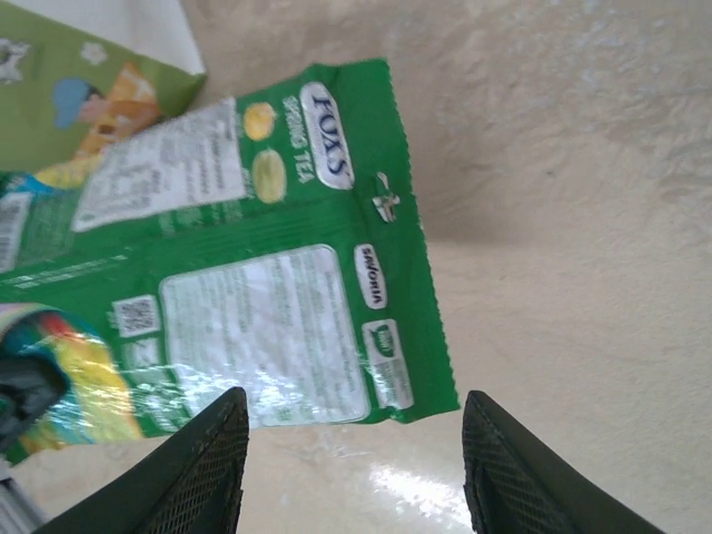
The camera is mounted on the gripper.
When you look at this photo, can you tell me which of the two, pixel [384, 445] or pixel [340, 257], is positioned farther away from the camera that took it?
pixel [384, 445]
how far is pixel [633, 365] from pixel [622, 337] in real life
~0.011 m
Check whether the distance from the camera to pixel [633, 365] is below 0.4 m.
yes
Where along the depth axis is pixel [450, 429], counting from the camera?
~0.208 m
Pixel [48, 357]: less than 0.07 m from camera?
no
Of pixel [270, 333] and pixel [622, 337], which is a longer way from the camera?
pixel [622, 337]
